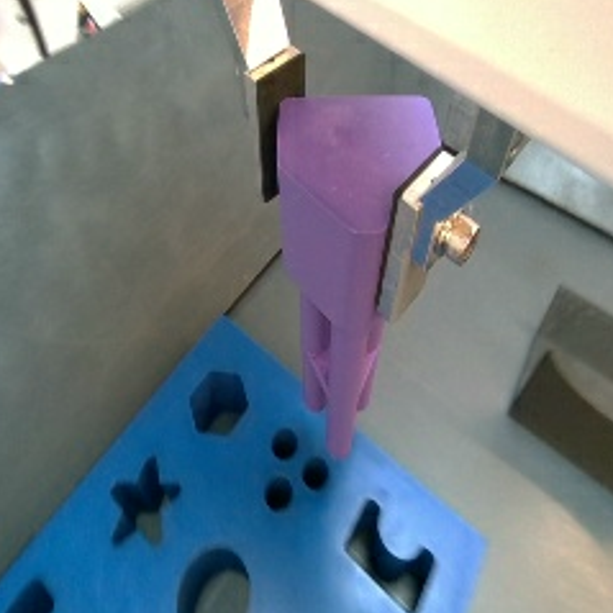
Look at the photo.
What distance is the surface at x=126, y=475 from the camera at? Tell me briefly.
Estimated at 0.27 m.

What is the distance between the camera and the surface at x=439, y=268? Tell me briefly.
Estimated at 0.43 m.

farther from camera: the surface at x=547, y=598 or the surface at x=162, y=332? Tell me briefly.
The surface at x=162, y=332, I'd say.

